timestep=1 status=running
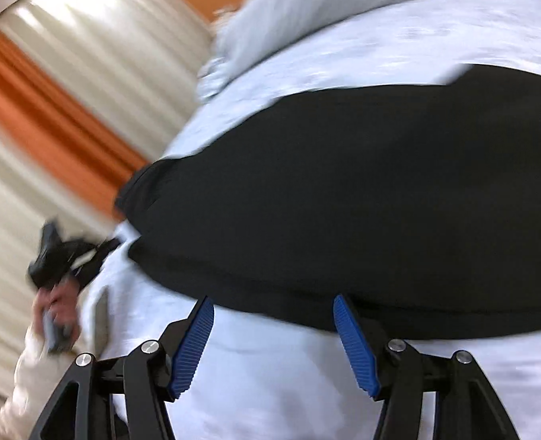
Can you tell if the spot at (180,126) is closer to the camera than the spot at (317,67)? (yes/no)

no

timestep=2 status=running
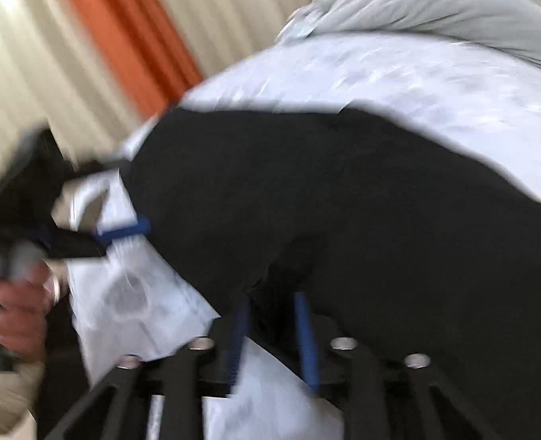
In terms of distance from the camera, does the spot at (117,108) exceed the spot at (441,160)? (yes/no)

yes

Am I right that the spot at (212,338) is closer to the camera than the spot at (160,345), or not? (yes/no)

yes

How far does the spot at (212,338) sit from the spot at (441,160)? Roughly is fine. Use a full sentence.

The spot at (441,160) and the spot at (212,338) are 21 cm apart.

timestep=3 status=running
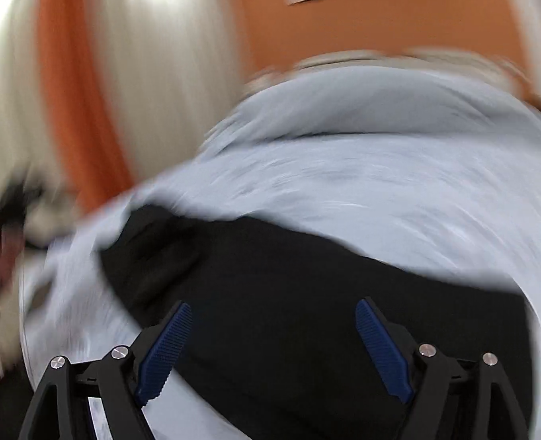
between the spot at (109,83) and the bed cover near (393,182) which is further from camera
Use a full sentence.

Depth comparison of the spot at (109,83) and the bed cover near (393,182): the farther is the spot at (109,83).

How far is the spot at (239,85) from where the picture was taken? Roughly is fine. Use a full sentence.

The estimated depth of the spot at (239,85) from the camera is 202 cm.

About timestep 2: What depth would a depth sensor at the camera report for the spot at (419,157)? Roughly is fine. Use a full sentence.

In camera coordinates, the spot at (419,157) has a depth of 17 cm.

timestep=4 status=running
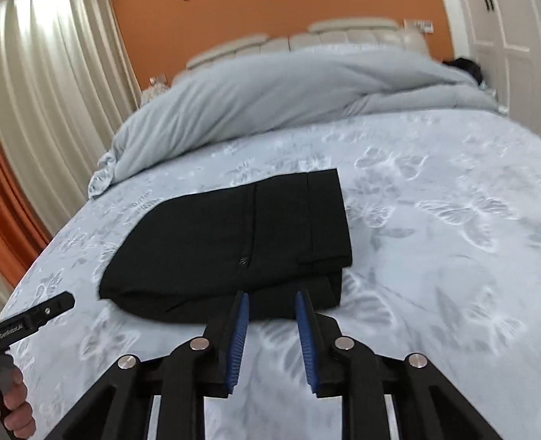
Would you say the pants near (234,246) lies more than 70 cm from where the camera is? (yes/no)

no

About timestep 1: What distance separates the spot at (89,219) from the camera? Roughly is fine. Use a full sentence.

The spot at (89,219) is at a depth of 111 cm.

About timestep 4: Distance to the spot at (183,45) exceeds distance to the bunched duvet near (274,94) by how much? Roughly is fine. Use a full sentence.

Taking the bunched duvet near (274,94) as the reference, the spot at (183,45) is farther away by 88 cm.

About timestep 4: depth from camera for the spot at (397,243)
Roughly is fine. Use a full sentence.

The spot at (397,243) has a depth from the camera of 26 cm.

